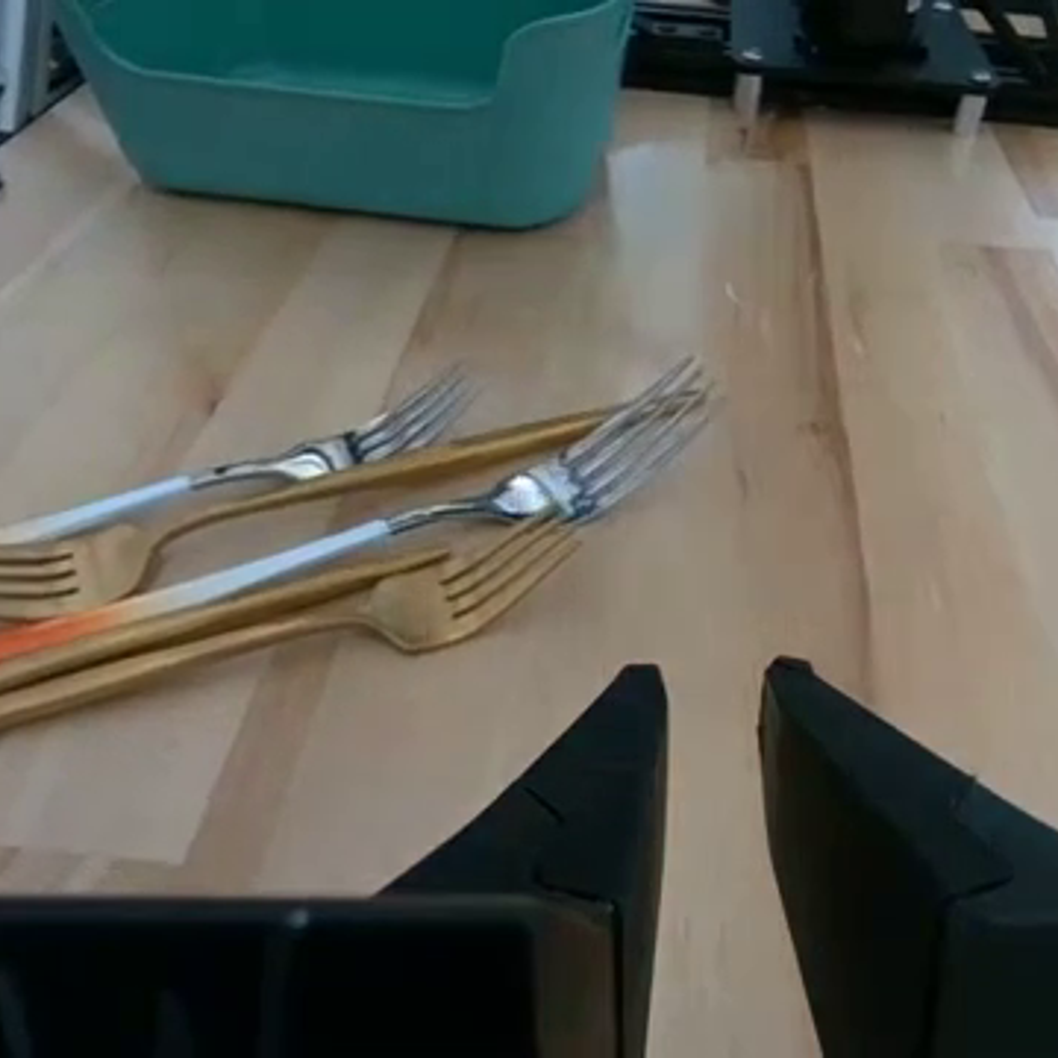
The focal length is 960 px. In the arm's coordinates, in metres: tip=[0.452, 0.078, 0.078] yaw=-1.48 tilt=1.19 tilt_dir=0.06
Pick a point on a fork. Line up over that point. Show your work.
Fork: pixel (433, 606)
Spot straight below the gripper: (660, 1003)
Error right in the image ~ -0.052 m
Error up in the image ~ 0.087 m
Image right, in the arm's axes = (cos(yaw), sin(yaw)) = (cos(-1.48), sin(-1.48)) = (0.091, -0.996)
Image up, in the arm's axes = (-sin(yaw), cos(yaw)) = (0.996, 0.091)
Move = error right * image right + error up * image up = -0.052 * (0.091, -0.996) + 0.087 * (0.996, 0.091) = (0.082, 0.060) m
New position = tip + move = (0.452, 0.078) + (0.082, 0.060) = (0.534, 0.138) m
Distance to move = sqrt(0.082**2 + 0.060**2) = 0.102 m
Lined up already (within 0.02 m)? 0.102 >= 0.02, so no
